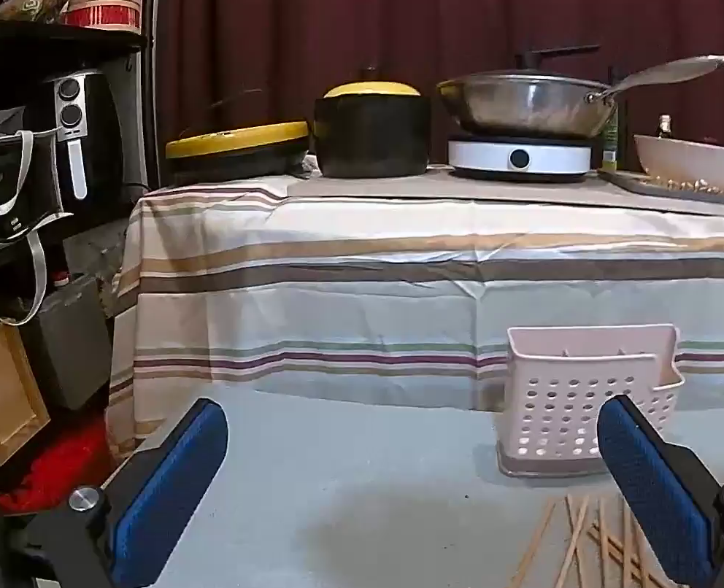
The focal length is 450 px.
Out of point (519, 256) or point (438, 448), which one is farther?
point (519, 256)

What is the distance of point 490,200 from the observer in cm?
62.9

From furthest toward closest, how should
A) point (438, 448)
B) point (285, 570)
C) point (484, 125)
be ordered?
1. point (484, 125)
2. point (438, 448)
3. point (285, 570)

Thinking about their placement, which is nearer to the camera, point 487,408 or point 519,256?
point 519,256

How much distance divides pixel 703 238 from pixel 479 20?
776mm

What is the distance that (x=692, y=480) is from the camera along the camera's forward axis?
0.07m

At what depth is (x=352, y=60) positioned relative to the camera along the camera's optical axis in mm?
1036

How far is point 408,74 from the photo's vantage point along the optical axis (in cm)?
102.6

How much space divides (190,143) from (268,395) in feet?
1.55

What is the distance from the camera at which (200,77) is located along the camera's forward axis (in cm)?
106.4

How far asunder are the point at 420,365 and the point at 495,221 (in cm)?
23.5

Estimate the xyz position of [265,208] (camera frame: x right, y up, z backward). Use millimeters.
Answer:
(-154, 134, -693)

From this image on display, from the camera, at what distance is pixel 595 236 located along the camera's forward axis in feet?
1.76

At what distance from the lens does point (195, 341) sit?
759 millimetres

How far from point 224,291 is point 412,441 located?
15.43 inches

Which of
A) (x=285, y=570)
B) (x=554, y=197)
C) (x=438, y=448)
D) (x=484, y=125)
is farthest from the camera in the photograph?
(x=484, y=125)

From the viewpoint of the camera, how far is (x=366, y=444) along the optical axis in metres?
0.50

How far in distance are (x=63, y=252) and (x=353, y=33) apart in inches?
34.20

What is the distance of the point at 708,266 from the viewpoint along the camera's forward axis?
484mm

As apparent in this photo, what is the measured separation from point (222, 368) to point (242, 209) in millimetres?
262

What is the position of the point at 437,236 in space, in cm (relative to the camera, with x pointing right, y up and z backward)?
(10.0, 7.7, -59.0)

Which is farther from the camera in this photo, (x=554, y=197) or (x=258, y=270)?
(x=258, y=270)

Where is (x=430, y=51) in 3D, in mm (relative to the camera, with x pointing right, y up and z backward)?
(157, 594, -982)
